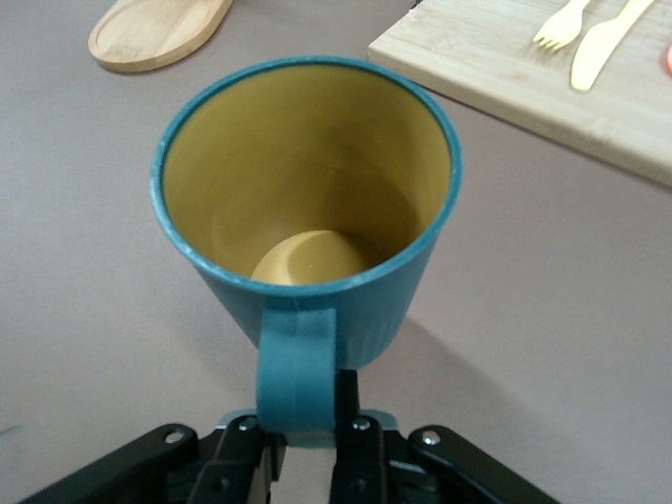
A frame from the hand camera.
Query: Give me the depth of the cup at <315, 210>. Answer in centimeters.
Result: Approximately 18.4 cm
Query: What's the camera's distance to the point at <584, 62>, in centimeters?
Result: Approximately 28.2 cm
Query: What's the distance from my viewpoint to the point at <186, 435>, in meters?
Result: Approximately 0.111 m
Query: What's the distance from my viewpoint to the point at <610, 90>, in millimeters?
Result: Approximately 270 mm
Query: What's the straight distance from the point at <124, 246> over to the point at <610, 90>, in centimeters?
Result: Approximately 34.8 cm
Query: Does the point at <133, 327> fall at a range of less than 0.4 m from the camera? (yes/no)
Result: Yes
